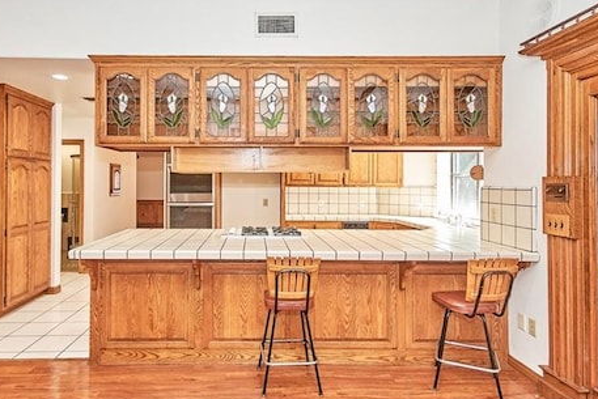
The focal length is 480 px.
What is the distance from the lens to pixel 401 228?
6.04 meters

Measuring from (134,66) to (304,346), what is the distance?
2.35 metres

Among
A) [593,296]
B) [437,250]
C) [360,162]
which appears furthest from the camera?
[360,162]

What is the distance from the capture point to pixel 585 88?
272 cm

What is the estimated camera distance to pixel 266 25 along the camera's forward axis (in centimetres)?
355

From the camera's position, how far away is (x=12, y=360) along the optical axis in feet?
11.4

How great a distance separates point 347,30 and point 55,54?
2170 millimetres

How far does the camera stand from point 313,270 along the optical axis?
293 centimetres

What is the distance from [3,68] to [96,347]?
2356 mm

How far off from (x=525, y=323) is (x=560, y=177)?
42.4 inches

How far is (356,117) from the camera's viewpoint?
359cm

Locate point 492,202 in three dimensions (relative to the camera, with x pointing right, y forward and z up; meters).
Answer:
(1.45, 3.73, -0.01)

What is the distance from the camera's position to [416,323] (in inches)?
139

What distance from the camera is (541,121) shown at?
3108 mm

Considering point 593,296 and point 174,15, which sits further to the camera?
point 174,15

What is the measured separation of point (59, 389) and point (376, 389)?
199cm

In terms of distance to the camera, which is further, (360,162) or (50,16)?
(360,162)

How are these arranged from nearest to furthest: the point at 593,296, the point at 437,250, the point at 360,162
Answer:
the point at 593,296 < the point at 437,250 < the point at 360,162

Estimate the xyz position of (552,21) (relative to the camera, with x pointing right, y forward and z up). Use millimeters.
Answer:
(1551, 3001, 1094)

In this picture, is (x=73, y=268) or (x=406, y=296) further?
(x=73, y=268)

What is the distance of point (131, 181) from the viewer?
8579mm

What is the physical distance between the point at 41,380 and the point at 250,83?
2466 mm

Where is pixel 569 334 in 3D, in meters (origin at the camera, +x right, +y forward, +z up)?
(1.53, 2.89, -0.76)
